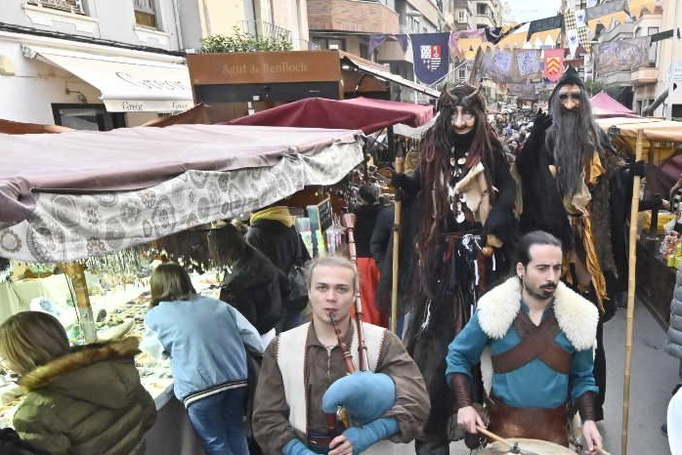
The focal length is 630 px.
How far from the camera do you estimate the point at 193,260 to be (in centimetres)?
570

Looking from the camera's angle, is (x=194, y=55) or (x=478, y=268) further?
(x=194, y=55)

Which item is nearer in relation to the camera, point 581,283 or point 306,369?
point 306,369

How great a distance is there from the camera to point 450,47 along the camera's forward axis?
24980 mm

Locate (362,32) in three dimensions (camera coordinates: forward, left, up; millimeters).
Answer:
(31926, -1472, 9067)

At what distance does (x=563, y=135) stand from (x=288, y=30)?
20276mm

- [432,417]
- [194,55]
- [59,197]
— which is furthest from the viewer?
[194,55]

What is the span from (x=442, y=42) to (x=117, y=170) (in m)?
21.2

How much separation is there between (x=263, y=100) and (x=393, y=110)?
4.96m

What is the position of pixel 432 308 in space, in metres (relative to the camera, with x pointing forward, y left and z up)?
(4.51, -0.69, -0.60)

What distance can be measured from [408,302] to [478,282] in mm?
763

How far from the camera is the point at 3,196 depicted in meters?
2.02

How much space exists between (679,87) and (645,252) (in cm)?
1708

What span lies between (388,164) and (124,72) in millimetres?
6489

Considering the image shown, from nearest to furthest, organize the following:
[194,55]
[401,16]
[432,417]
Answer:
[432,417], [194,55], [401,16]

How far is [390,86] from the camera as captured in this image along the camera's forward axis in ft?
61.6

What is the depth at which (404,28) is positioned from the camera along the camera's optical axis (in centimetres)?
4034

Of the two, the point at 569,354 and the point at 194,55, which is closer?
the point at 569,354

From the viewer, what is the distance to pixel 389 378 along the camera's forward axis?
2659mm

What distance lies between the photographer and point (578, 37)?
27738 millimetres

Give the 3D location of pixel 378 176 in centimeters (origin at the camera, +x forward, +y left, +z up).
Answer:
(874, -59, 65)

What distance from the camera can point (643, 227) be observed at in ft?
29.8

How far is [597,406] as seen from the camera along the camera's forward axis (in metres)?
3.08
